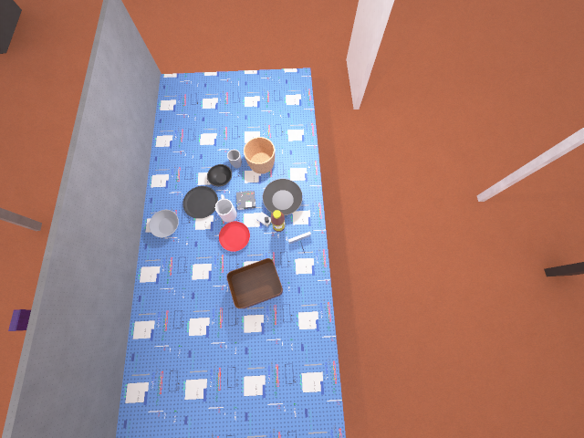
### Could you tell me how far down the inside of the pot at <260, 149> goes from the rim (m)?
0.106 meters

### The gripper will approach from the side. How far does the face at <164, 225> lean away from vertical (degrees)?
89°

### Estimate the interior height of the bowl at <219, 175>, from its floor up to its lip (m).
0.029 meters

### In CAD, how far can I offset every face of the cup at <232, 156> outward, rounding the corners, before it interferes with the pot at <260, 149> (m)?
0.020 meters

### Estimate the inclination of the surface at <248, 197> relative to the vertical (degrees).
90°

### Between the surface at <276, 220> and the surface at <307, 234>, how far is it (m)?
0.162 meters

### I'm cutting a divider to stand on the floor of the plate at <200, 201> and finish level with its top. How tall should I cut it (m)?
0.010 meters

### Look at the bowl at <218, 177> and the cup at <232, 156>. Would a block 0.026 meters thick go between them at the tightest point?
nope

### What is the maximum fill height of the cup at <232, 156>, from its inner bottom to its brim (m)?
0.075 meters

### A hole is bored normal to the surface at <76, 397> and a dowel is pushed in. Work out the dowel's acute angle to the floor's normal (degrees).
90°

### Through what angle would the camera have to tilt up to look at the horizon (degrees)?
71°

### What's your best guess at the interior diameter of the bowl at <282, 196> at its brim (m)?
0.174 meters

